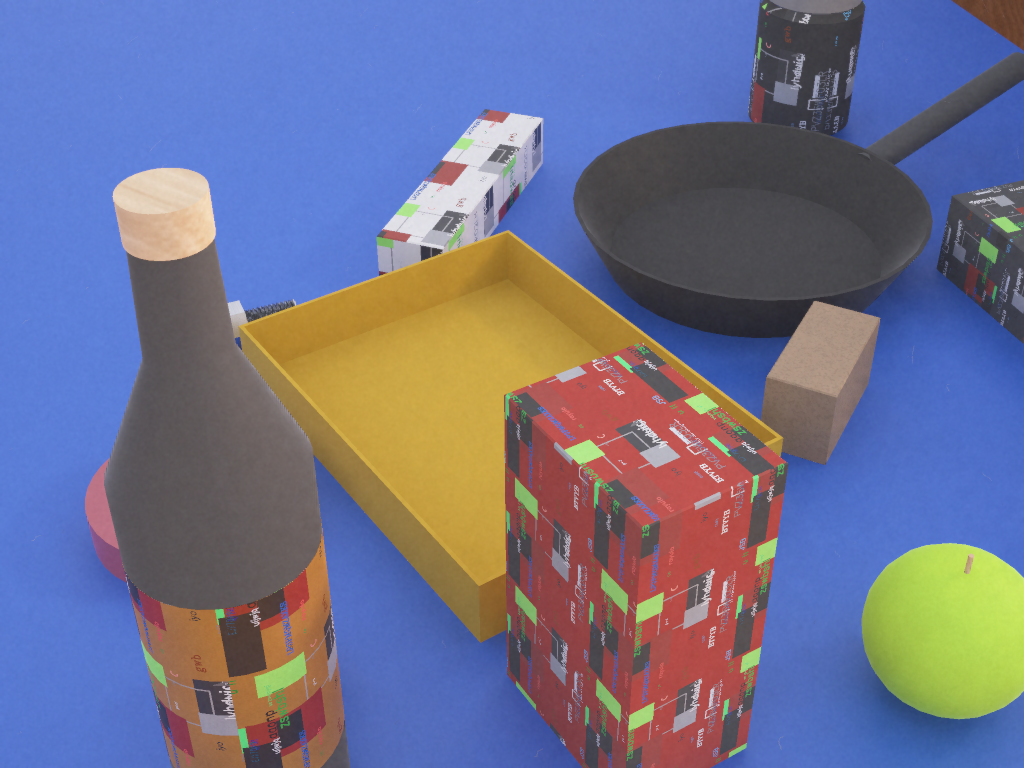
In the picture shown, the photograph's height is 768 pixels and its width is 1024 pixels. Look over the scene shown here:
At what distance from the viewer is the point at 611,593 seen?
1.798 ft

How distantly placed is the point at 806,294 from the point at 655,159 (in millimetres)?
171

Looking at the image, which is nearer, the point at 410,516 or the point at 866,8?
the point at 410,516

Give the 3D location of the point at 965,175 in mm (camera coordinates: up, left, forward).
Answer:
(159, -346, 1069)

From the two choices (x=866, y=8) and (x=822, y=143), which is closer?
(x=822, y=143)

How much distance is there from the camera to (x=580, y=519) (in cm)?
55.0

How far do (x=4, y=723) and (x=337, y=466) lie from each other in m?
0.22

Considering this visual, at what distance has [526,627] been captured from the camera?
2.084ft

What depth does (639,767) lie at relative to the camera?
59.7cm

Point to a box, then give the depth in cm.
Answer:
[819, 380], 78.0 cm

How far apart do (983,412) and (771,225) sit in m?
0.23

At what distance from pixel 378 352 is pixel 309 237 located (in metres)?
0.16

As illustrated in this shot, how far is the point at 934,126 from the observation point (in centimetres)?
102.5

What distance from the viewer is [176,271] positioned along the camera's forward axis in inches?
17.66

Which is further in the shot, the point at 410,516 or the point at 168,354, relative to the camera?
the point at 410,516

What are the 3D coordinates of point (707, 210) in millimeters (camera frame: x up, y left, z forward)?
(126, -142, 1021)

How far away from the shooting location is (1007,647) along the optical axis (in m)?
0.61

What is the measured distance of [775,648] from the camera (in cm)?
69.0
